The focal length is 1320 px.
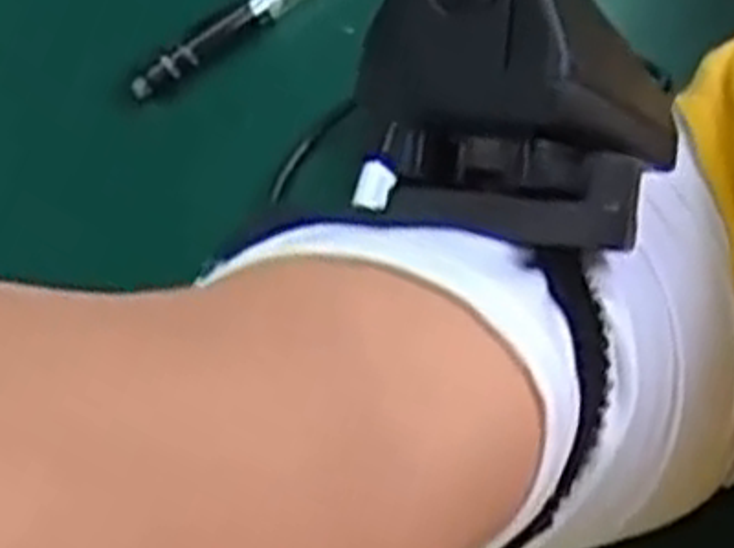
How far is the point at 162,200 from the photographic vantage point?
0.518 m

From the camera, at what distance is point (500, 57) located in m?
0.179

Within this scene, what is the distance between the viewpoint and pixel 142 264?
530 mm

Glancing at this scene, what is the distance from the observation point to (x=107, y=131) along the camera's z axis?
0.507 m

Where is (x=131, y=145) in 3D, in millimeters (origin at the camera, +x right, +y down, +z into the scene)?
(-87, -49, 508)

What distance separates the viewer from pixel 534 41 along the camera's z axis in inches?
6.97

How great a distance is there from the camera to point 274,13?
453 mm

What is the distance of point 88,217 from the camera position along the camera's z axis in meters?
0.519

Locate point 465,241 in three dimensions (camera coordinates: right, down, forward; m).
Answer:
(0.014, -0.005, 0.190)

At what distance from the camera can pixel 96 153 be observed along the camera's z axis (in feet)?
1.673

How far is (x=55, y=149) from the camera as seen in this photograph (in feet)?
1.670

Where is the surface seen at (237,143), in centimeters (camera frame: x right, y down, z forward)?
(-4.7, -4.9, 49.9)
